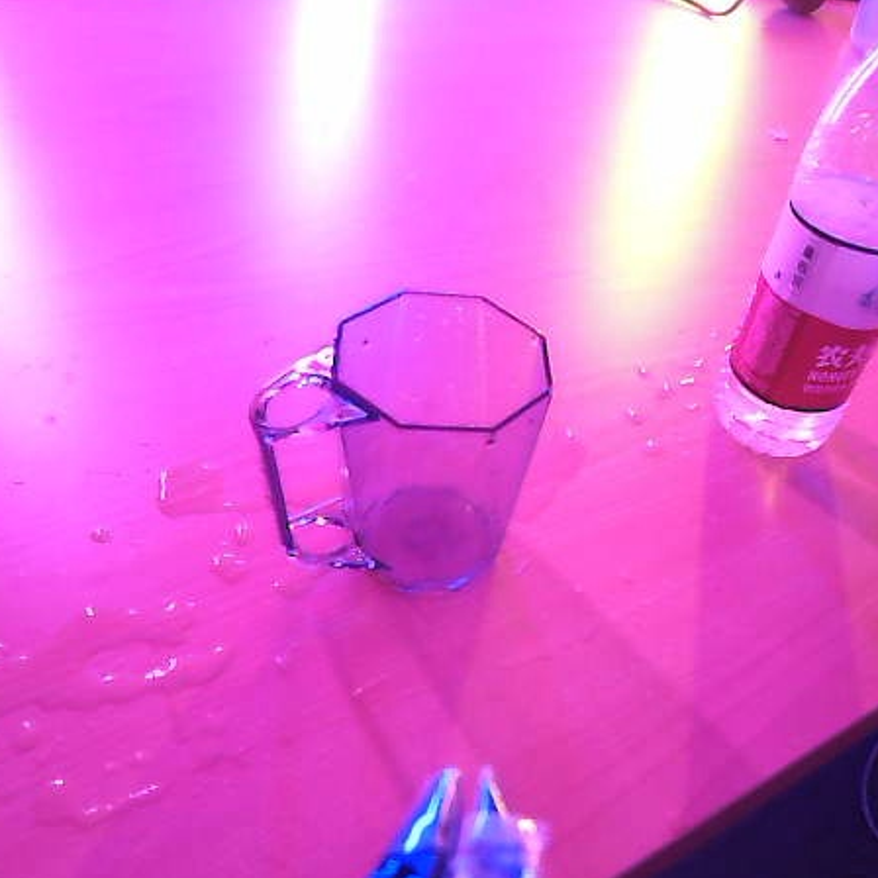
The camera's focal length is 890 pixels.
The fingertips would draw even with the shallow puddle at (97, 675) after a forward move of 17.8 centimeters.
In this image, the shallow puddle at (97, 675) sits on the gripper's left.
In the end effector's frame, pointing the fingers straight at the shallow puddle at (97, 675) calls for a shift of 15.8 centimeters to the left and 14.8 centimeters down.
